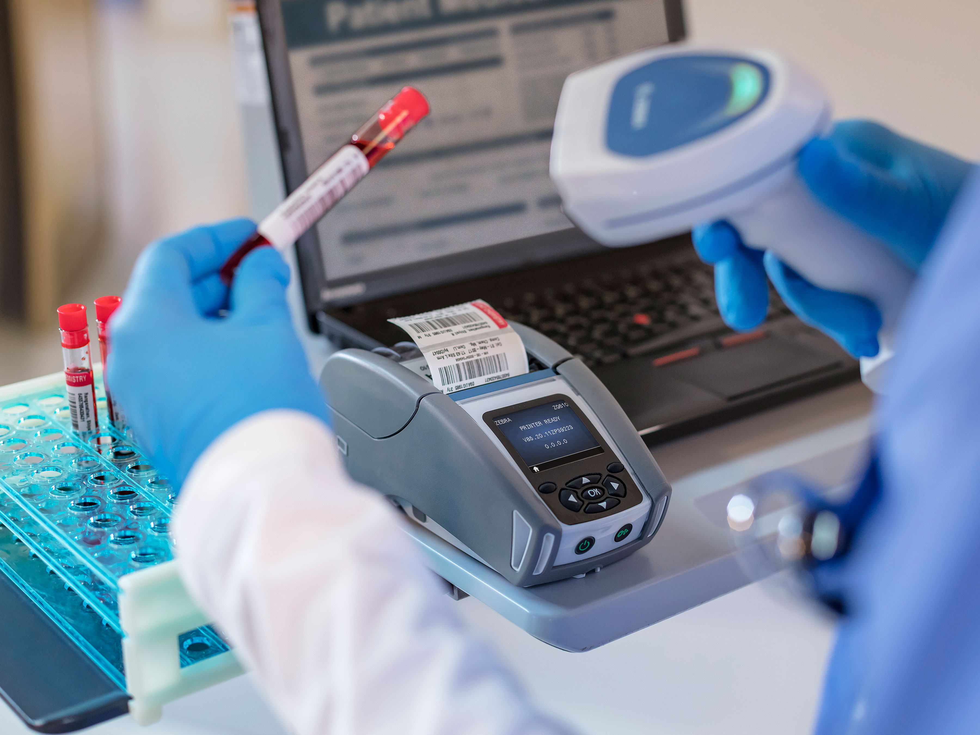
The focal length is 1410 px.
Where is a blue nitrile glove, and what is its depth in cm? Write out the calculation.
Pixel: (204, 347)
Opposite edges: (174, 484), (231, 220)
Span in pixels = sqrt((231 - 174)^2 + (484 - 220)^2) = 270 px
True span ≈ 8.5 cm
Distance = focal length * true span / span in pixels = 1410 * 8.5 / 270 = 44.4 cm
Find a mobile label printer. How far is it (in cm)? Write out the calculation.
Pixel: (503, 461)
Opposite edges: (320, 381), (661, 516)
Span in pixels = sqrt((661 - 320)^2 + (516 - 381)^2) = 367 px
True span ≈ 13.7 cm
Distance = focal length * true span / span in pixels = 1410 * 13.7 / 367 = 52.6 cm
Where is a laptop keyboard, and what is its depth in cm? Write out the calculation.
Pixel: (627, 310)
Opposite edges: (506, 318), (778, 296)
Span in pixels = sqrt((778 - 506)^2 + (318 - 296)^2) = 273 px
True span ≈ 13.9 cm
Distance = focal length * true span / span in pixels = 1410 * 13.9 / 273 = 71.8 cm
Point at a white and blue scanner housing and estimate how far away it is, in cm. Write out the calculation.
Pixel: (678, 139)
Opposite edges: (551, 176), (823, 96)
Span in pixels = sqrt((823 - 551)^2 + (176 - 96)^2) = 284 px
True span ≈ 8.9 cm
Distance = focal length * true span / span in pixels = 1410 * 8.9 / 284 = 44.2 cm
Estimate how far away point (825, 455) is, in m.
0.647
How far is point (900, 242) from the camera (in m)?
0.496
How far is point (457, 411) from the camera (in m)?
0.520
